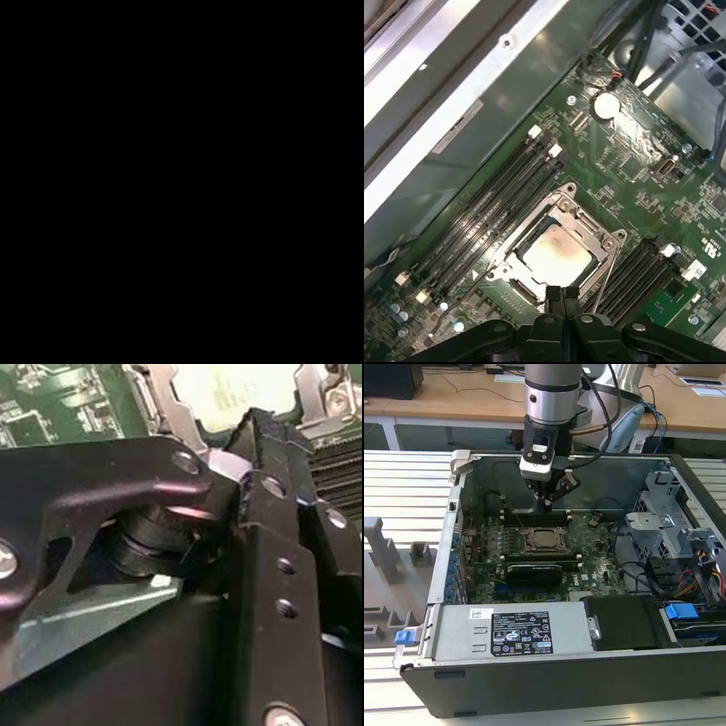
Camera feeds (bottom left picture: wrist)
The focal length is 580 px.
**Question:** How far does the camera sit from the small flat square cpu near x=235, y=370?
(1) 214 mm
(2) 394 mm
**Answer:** 1

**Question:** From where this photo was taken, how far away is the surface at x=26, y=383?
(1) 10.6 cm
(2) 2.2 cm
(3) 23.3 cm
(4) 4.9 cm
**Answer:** 3

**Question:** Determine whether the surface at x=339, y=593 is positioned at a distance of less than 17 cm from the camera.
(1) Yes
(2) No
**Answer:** 1

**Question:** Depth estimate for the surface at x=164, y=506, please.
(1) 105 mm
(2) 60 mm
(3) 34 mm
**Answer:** 1

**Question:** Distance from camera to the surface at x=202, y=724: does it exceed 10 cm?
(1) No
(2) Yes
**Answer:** 1

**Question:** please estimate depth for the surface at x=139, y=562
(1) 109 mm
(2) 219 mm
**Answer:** 1

